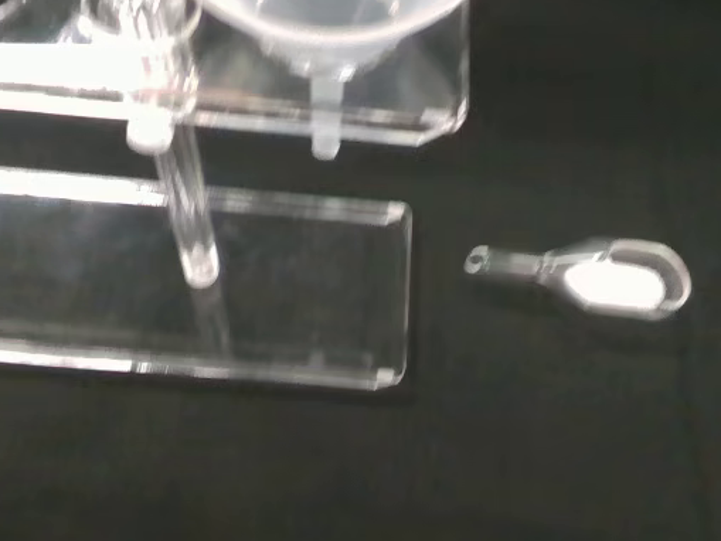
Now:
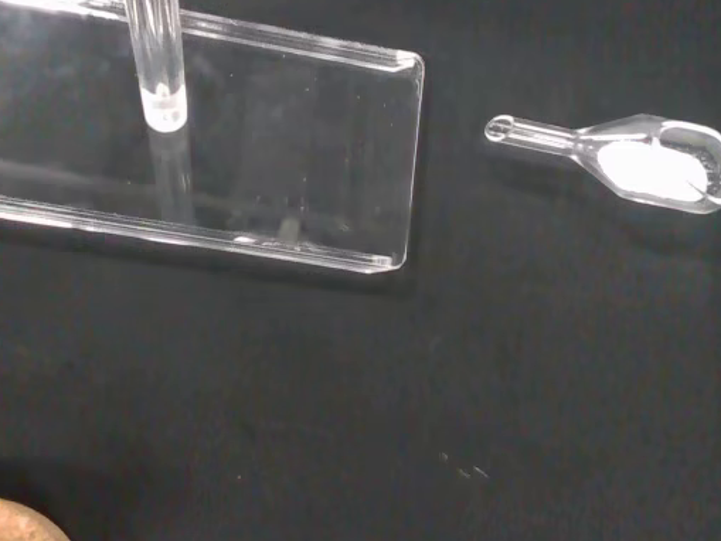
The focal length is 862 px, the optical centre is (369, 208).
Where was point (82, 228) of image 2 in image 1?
[138, 370]
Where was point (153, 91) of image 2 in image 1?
[190, 255]
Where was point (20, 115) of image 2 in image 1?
[88, 284]
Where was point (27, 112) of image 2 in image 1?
[93, 281]
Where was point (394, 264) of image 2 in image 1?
[395, 379]
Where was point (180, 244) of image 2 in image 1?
[219, 376]
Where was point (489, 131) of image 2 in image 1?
[467, 264]
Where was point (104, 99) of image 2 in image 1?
[153, 265]
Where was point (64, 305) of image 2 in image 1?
[126, 434]
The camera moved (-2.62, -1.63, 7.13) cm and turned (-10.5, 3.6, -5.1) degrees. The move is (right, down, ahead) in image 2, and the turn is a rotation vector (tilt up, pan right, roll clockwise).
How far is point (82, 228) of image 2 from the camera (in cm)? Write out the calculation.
Same point in image 1: (138, 370)
Lens distortion: small
With the camera's turn undone = (138, 370) rotated by (10.5, -3.6, 5.1) degrees = (76, 188)
Shift in y = 188 - 228 = -40 px
Pixels from centre = 188 - 208 = -20 px
Depth = (focal length * move down - pixels from centre * move ahead) / shift = (862 * (-1.63) - (-20) * 7.13) / (-40) = (-1405.06 - (-142.6)) / (-40) = -1262.46 / (-40) = 31.6 cm
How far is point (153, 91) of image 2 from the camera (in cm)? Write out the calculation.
Same point in image 1: (190, 255)
Lens distortion: small
With the camera's turn undone = (190, 255) rotated by (10.5, -3.6, 5.1) degrees = (134, 77)
Shift in x = 134 - 153 = -19 px
Pixels from centre = 134 - 369 = -235 px
Depth = (focal length * move right - pixels from centre * move ahead) / shift = (862 * (-2.62) - (-235) * 7.13) / (-19) = (-2258.44 - (-1675.55)) / (-19) = -582.89 / (-19) = 30.7 cm
